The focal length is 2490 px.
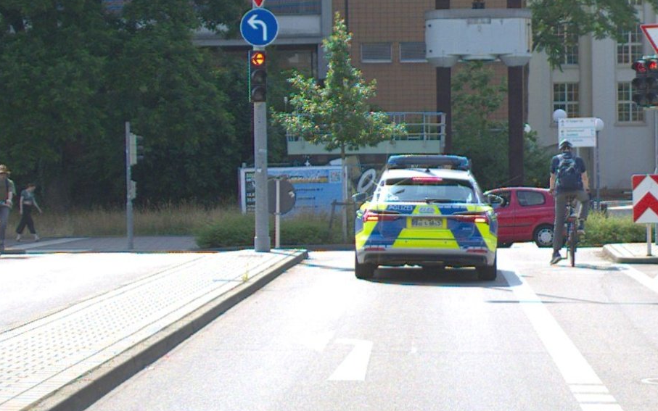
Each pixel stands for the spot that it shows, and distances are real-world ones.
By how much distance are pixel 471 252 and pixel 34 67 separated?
151ft

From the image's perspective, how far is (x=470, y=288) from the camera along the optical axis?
29.7 m

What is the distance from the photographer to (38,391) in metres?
15.1

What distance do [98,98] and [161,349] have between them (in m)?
58.8

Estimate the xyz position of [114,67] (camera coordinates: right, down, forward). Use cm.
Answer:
(-661, -421, 7701)

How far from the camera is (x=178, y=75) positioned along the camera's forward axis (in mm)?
78107

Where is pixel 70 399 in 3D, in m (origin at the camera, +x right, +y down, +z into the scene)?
(-1.51, 1.13, 14.66)

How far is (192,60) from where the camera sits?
7779 centimetres

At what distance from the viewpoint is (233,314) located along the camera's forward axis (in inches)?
922

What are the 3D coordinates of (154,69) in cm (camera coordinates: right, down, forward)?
(-545, -420, 7798)

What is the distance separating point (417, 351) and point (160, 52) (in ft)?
193

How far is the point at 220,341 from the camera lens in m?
20.7

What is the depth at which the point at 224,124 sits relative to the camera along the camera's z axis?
79.8m

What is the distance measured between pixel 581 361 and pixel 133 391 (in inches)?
176

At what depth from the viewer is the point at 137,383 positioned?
54.5ft

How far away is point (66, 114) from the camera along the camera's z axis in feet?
251

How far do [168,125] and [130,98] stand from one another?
1.45 metres

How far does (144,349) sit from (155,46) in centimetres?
6037
